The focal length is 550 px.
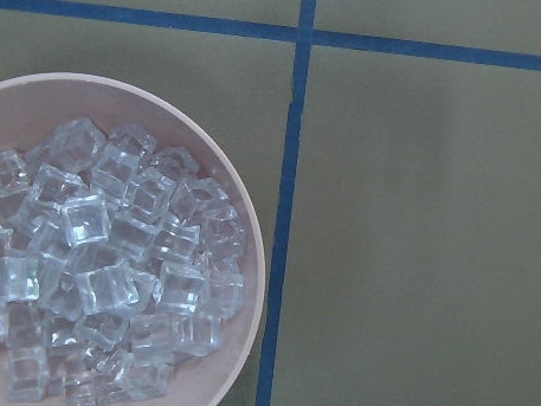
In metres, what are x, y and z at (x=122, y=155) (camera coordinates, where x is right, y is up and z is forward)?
(-0.083, 0.027, 0.311)

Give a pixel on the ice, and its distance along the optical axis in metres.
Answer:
(96,265), 0.310 metres

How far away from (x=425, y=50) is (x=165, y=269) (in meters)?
0.226

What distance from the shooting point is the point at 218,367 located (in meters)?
0.303

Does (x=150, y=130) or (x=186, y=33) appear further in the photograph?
(x=186, y=33)

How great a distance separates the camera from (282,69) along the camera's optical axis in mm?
374

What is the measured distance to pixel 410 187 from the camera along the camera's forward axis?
1.219 ft

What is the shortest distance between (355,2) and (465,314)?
0.737ft

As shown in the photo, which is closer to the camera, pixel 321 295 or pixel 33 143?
pixel 33 143

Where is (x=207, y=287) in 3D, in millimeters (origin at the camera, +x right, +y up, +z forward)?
(-36, -49, 315)

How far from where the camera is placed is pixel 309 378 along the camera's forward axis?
36.7cm

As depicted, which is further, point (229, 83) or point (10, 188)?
point (229, 83)

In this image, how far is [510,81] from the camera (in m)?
0.373

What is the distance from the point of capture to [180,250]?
31.8cm

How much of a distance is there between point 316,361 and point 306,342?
0.049 ft

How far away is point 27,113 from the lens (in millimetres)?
306

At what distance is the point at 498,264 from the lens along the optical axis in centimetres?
37.0

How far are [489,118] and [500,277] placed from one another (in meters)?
0.109
